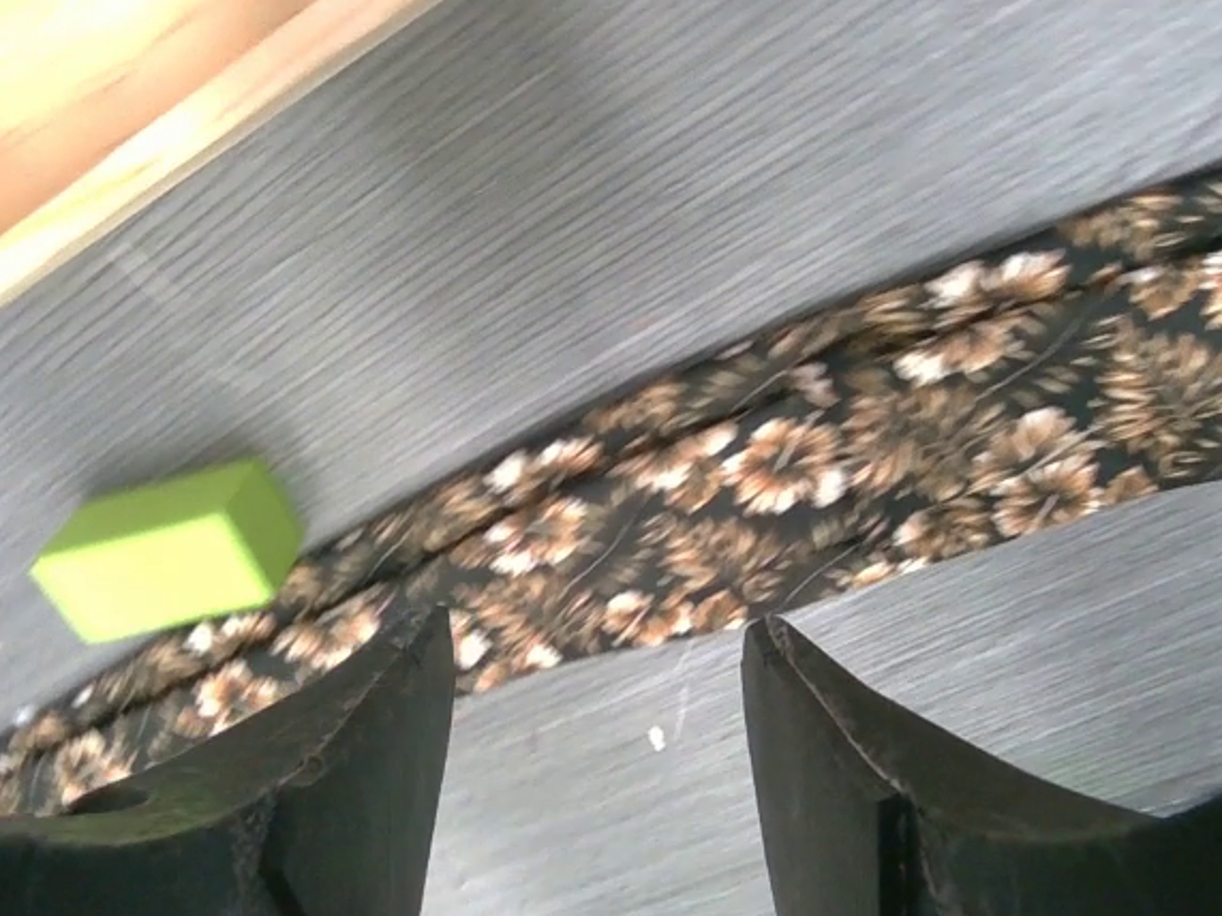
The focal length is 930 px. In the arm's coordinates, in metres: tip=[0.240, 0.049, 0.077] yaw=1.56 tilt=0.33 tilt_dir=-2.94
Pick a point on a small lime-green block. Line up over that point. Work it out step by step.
Small lime-green block: at (174, 553)
Spot straight below the gripper: (620, 439)
Error right in the image ~ -0.097 m
Error up in the image ~ -0.020 m
Image right, in the arm's axes = (cos(yaw), sin(yaw)) = (cos(1.56), sin(1.56)) = (0.011, 1.000)
Image up, in the arm's axes = (-sin(yaw), cos(yaw)) = (-1.000, 0.011)
Move = error right * image right + error up * image up = -0.097 * (0.011, 1.000) + (-0.020) * (-1.000, 0.011) = (0.019, -0.097) m
Target = tip + move = (0.240, 0.049) + (0.019, -0.097) = (0.259, -0.048) m
Distance to move = sqrt(0.019**2 + (-0.097)**2) = 0.099 m
Lined up to begin with (within 0.02 m)? 0.099 >= 0.02, so no
